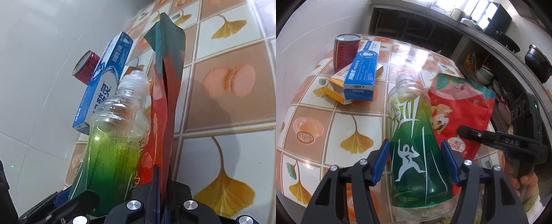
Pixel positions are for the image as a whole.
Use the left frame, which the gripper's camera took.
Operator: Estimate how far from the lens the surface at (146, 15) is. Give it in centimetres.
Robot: 53.5 centimetres.
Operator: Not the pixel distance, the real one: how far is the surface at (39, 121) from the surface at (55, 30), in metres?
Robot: 0.299 metres.
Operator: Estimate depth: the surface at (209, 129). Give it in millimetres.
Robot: 163 millimetres.
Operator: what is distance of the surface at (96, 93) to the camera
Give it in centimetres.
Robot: 26.9 centimetres.
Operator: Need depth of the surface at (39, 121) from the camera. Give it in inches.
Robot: 16.7 inches.
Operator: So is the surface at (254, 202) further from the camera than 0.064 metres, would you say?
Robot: Yep.
